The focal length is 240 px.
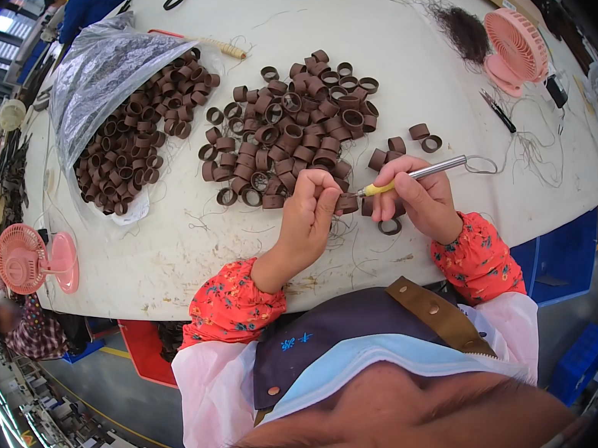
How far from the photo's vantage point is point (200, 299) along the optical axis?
0.320 metres

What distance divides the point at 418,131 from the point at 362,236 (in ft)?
0.612

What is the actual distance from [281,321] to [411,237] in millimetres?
239

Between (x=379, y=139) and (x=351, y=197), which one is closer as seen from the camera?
(x=351, y=197)

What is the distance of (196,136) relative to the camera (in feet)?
1.227

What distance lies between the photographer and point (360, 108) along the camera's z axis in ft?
1.024

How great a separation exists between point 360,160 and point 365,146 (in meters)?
0.024

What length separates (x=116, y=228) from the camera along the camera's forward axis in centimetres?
37.4

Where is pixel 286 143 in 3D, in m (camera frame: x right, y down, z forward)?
(-0.017, -0.118, 0.330)

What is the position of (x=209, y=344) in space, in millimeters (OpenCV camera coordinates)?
(-119, 163, 270)

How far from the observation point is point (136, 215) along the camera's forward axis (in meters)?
0.379

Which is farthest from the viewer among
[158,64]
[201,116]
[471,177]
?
[201,116]

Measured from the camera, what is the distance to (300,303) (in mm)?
352

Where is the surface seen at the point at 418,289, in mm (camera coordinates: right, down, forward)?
(138, 75, 238)

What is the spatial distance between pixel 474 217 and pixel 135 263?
1.981 feet

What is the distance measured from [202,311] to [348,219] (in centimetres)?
25.1

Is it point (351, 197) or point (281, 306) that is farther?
point (281, 306)

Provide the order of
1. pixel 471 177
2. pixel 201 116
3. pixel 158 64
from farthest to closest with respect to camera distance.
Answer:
pixel 201 116
pixel 471 177
pixel 158 64

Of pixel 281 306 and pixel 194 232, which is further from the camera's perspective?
pixel 194 232

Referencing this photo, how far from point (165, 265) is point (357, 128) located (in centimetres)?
40.5

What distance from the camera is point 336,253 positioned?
1.135 feet

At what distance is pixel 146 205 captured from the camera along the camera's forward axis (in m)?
0.382

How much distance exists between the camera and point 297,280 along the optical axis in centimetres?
35.3
